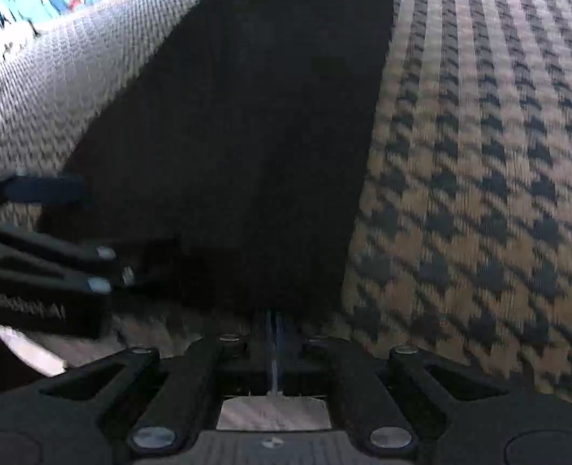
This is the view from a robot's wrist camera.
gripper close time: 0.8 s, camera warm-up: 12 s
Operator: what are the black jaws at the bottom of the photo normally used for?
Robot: gripping and picking things up
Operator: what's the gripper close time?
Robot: 0.8 s
Operator: does the point at (267, 108) sit closer to the lens than the houndstooth cover at (537, 119) does
Robot: no
Operator: Find the real distance, not the image one, between the point at (267, 108) and the houndstooth cover at (537, 119). Answer in centimeters. No need to be exact. Spell it out.
Robot: sixteen centimetres
Operator: Measure the straight-line distance from pixel (443, 69) to pixel (150, 4). Answer in centimeters. No need to be exact. Spell it out.
Robot: forty-seven centimetres
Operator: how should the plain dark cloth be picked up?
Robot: pinch an edge and lift gently
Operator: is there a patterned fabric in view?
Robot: yes, there is
